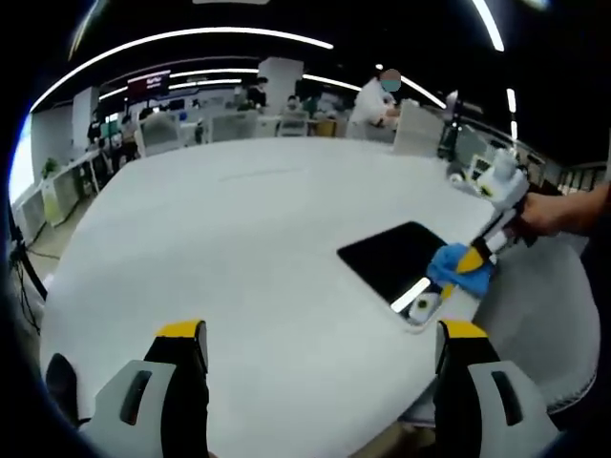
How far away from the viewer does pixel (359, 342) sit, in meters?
0.187 m
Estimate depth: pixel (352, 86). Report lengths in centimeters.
427.2 cm
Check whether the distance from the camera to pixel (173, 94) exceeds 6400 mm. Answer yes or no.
no
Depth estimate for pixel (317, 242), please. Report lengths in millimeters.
321 mm
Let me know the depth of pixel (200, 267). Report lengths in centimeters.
24.3 cm
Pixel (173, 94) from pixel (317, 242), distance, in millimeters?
5364 mm
